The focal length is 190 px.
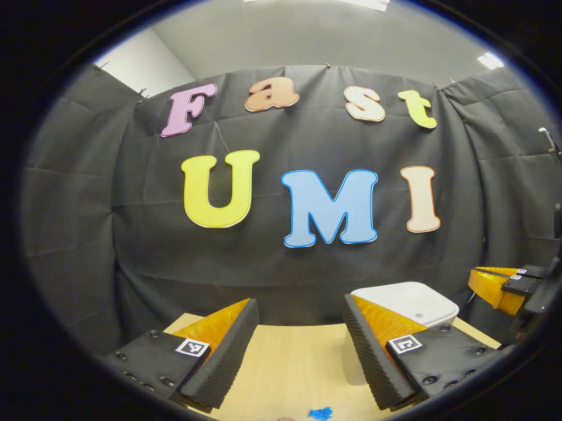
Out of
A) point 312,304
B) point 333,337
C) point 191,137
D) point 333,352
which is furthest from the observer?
point 191,137

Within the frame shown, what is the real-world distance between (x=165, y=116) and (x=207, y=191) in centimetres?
68.5

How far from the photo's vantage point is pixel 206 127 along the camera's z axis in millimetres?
830

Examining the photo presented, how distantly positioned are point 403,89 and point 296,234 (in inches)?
48.27

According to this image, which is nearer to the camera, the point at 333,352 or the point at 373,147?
the point at 333,352

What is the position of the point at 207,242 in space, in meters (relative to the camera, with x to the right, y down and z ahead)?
(-0.326, 0.160, 0.774)

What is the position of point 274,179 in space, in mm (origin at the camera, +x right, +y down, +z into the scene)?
(-30, -151, 786)

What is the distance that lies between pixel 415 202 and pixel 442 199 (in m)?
0.202

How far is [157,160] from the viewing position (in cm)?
82.4

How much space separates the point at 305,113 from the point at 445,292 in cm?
134.1

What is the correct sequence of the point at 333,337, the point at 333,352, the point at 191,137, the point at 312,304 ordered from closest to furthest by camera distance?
the point at 333,352 → the point at 333,337 → the point at 312,304 → the point at 191,137

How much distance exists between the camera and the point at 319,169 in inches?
30.48

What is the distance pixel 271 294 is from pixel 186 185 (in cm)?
67.6

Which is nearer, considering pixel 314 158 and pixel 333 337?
pixel 333 337

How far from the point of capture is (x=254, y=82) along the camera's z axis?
840mm

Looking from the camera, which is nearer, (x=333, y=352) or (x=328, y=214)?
(x=333, y=352)

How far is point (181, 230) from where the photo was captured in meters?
0.778

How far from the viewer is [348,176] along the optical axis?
2.500ft

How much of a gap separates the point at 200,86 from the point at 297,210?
1078 mm

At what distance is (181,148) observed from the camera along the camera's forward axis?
0.825m

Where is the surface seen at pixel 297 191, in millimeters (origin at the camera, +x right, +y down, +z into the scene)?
(66, -90, 773)

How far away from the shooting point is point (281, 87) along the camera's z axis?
825 millimetres

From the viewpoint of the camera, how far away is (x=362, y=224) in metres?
0.743
